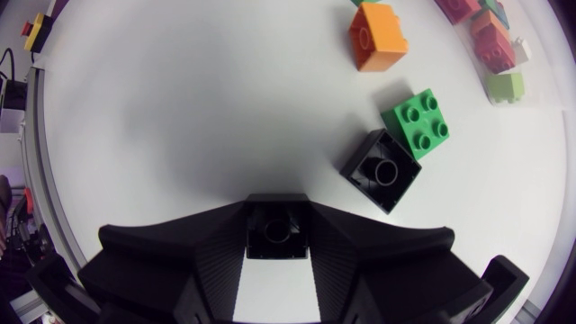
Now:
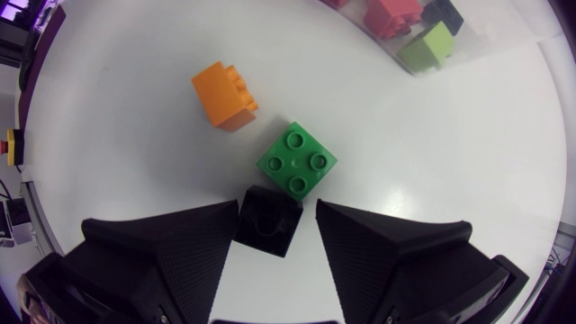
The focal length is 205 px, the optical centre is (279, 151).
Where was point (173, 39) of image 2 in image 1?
out of view
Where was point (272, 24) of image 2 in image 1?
[407, 7]
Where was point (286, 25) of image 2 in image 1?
[418, 14]
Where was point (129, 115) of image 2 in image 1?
[229, 11]
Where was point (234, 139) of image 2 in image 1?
[362, 80]
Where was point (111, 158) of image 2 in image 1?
[178, 49]
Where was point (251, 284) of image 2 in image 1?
hidden
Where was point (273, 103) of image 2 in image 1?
[402, 66]
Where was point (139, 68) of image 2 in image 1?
out of view
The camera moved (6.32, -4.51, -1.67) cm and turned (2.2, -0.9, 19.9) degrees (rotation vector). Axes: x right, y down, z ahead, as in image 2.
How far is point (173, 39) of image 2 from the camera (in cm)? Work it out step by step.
Match in image 1: out of view, so can't triangulate
Estimated depth ≈ 13.3 cm
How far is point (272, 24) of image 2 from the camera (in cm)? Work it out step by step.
Match in image 1: (407, 7)
Lens distortion: too large to triangulate
Estimated depth ≈ 12.6 cm
